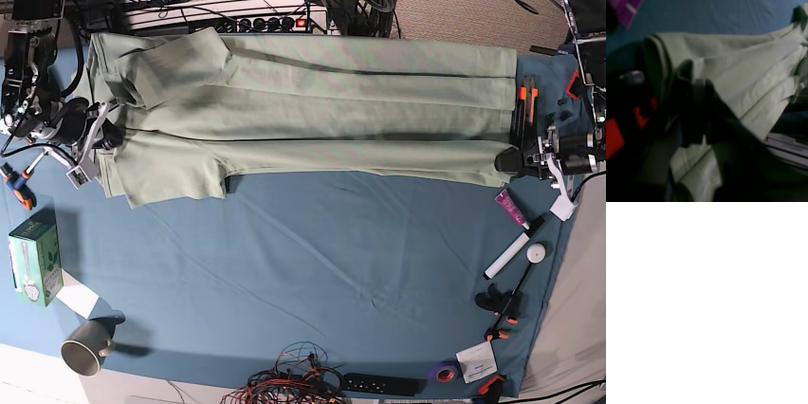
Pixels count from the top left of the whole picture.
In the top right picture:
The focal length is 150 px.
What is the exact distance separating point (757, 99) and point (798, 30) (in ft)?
0.887

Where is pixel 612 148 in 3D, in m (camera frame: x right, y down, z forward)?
(-0.061, 0.031, 0.093)

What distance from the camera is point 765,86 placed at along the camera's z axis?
0.300m

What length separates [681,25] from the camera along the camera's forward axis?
130 mm

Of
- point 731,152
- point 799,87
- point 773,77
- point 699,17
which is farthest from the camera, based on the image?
point 799,87

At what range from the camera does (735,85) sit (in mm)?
196

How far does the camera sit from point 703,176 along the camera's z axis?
0.511 ft

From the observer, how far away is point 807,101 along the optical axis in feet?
2.978

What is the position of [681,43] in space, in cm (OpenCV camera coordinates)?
(-2.0, -4.4, 11.6)

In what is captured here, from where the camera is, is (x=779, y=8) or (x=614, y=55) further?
(x=779, y=8)

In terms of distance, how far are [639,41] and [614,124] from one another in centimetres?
5.9

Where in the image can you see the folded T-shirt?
(739, 73)

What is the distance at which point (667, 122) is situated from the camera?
75 millimetres

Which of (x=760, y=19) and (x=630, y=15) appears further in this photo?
(x=760, y=19)

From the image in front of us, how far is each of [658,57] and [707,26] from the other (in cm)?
7.7

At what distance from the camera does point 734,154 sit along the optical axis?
6.8cm

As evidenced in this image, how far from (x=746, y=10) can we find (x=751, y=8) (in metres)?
0.017

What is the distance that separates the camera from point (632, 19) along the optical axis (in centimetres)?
9.3
